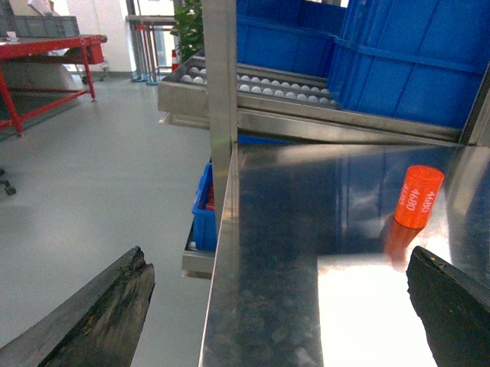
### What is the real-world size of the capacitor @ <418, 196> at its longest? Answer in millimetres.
Around 94 mm.

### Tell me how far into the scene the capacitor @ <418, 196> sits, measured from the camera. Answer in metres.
Around 0.43 m.

